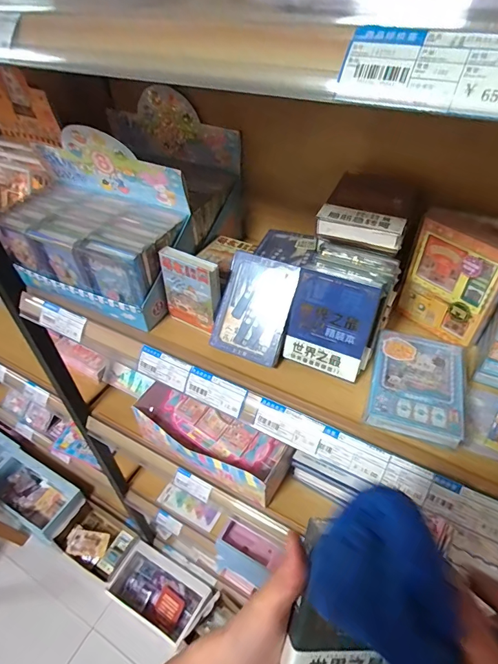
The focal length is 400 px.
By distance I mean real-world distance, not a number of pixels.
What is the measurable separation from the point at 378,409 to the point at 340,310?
116 millimetres

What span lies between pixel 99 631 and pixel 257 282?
1.45 m

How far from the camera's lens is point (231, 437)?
0.74 metres

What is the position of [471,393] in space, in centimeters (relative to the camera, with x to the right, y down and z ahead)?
(25.9, 7.1, 47.5)

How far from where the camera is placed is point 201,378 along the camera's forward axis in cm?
50.2

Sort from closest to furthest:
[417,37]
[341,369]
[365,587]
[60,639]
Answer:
[417,37] → [365,587] → [341,369] → [60,639]

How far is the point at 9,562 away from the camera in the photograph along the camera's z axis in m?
1.44

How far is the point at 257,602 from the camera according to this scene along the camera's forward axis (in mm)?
300

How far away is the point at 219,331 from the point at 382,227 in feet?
0.75

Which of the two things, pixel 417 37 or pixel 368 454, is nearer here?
pixel 417 37

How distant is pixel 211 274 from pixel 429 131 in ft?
1.03

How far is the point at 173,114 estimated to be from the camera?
0.63m

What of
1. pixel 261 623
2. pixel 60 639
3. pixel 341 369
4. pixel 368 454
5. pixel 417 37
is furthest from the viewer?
pixel 60 639

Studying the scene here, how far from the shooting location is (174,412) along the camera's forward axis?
2.573 ft

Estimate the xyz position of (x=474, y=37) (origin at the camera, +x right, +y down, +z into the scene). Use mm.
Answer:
(102, -133, 187)

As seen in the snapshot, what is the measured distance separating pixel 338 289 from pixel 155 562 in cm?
132.2

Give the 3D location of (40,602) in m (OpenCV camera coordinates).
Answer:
(-0.730, 0.947, 1.389)

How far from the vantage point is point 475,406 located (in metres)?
0.46

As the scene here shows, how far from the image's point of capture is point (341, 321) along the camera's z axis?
0.46 metres

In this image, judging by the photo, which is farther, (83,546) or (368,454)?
(83,546)

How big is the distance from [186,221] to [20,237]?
0.760ft

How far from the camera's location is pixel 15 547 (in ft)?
4.80

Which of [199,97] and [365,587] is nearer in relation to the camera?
[365,587]
